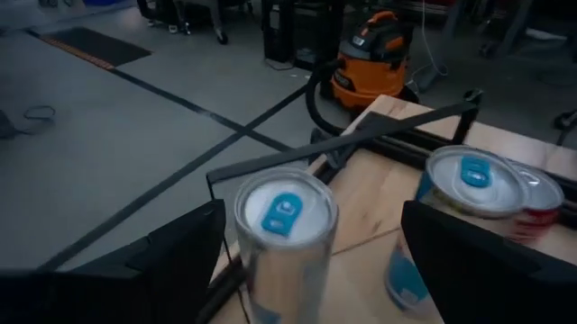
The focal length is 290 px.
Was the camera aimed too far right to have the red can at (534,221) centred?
No
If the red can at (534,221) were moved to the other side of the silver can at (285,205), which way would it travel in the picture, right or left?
Left
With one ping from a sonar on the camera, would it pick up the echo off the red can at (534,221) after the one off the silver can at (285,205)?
Yes
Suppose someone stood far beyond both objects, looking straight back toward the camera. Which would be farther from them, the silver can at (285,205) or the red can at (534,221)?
The silver can
